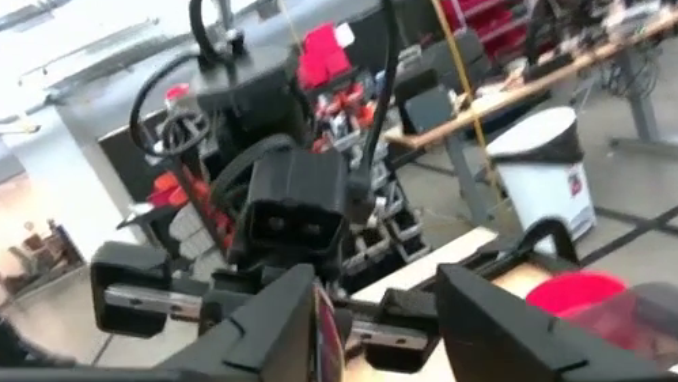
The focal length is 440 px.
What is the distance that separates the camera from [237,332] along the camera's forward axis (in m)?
0.068

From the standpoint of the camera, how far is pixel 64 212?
16.440ft

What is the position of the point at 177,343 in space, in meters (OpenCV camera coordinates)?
(-1.223, 1.149, 3.249)

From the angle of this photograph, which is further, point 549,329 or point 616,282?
point 616,282

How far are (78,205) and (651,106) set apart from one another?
18.182ft

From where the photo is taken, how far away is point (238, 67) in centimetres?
25.4

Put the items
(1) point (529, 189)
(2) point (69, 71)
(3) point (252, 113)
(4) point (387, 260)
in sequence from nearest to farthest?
(3) point (252, 113) → (1) point (529, 189) → (4) point (387, 260) → (2) point (69, 71)

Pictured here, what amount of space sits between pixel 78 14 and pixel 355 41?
2764mm

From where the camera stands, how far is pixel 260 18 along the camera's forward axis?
492.9 centimetres

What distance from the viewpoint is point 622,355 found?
6.1 cm

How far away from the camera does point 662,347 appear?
0.443 m

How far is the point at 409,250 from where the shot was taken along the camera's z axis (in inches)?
96.23

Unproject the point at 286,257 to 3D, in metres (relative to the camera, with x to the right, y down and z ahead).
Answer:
(-0.027, 0.034, 0.223)

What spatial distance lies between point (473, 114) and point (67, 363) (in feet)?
6.935

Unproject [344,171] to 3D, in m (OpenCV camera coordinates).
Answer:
(0.002, -0.009, 0.212)

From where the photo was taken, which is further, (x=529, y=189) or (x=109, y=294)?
(x=529, y=189)

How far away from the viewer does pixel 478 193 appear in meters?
2.831

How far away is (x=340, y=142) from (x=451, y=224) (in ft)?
3.842

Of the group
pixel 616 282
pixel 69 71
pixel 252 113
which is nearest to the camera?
pixel 252 113

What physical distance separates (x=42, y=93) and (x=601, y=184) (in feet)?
17.750

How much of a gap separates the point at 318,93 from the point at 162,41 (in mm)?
3519

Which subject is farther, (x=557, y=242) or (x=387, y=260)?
(x=387, y=260)

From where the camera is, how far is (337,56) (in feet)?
7.533
